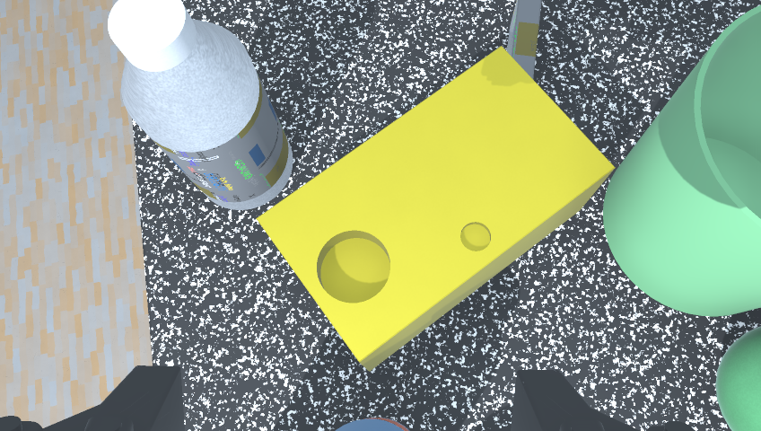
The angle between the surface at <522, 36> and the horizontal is 0 degrees.
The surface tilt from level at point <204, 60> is 61 degrees.
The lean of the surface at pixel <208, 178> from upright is 0 degrees.
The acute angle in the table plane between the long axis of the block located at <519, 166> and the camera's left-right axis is 37 degrees.
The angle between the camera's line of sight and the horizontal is 73 degrees.
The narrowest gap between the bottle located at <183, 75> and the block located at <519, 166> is 3cm.
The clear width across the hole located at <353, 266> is 3cm.
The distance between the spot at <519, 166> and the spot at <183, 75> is 16cm.
